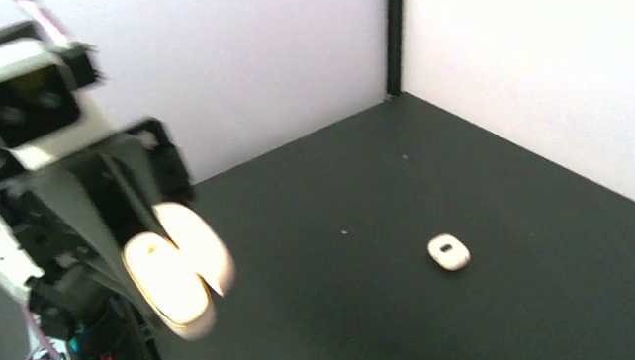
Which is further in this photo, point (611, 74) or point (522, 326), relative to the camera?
point (611, 74)

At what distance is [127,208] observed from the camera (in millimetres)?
254

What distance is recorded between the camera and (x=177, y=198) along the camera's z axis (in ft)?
0.92

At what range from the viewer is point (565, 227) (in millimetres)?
640

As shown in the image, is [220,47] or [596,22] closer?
[596,22]

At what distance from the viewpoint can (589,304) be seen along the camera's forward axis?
1.762 feet

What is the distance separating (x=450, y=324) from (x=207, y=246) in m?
0.42

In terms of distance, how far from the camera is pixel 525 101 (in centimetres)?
77.3

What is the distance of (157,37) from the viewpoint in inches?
27.56

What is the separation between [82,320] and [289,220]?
0.34m

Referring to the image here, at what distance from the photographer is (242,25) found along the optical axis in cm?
77.2

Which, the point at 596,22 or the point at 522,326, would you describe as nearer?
the point at 522,326

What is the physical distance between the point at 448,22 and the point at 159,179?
74.7 cm

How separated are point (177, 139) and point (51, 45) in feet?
2.00

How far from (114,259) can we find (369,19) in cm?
84.6

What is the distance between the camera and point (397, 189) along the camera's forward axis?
746mm

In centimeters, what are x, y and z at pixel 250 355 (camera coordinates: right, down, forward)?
(-8.2, 21.6, 52.6)

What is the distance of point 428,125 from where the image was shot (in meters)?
0.90

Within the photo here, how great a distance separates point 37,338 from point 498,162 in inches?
30.52

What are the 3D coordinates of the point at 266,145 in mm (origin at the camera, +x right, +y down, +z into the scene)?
(-111, -74, 929)

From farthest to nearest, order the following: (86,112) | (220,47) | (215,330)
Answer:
(220,47), (215,330), (86,112)

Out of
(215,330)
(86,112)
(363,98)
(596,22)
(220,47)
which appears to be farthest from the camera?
(363,98)

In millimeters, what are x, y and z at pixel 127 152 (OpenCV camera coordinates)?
(-105, -15, 235)
